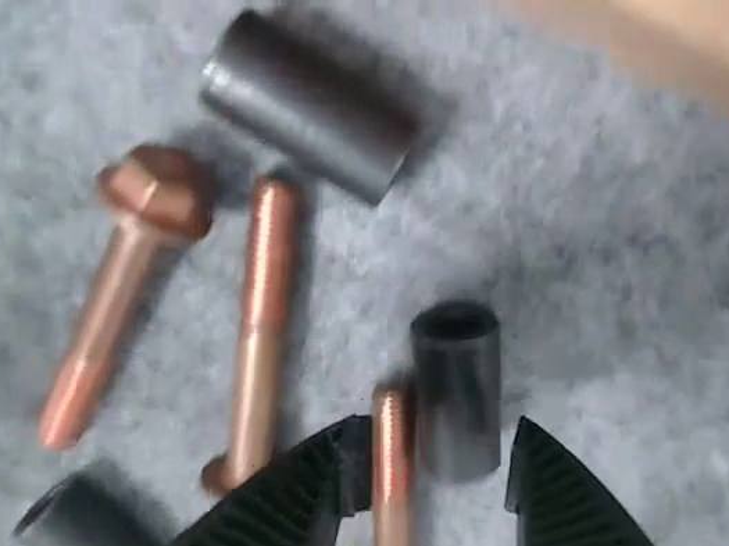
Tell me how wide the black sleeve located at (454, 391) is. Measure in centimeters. roughly 1.7 cm
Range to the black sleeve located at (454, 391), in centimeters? roughly 12.4 cm
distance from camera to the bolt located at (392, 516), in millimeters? roughly 147 mm
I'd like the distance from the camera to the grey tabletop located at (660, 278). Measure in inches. roughly 5.2 in
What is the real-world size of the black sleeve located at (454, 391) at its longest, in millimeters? roughly 38 mm
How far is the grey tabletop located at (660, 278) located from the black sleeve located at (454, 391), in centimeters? roughly 5.0 cm
